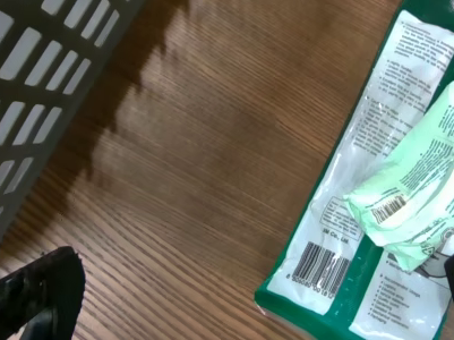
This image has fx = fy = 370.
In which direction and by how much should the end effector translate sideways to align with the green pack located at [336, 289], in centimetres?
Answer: Maybe 4.5 centimetres to the right.
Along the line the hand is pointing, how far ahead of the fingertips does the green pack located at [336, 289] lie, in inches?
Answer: 4.8 inches or so.
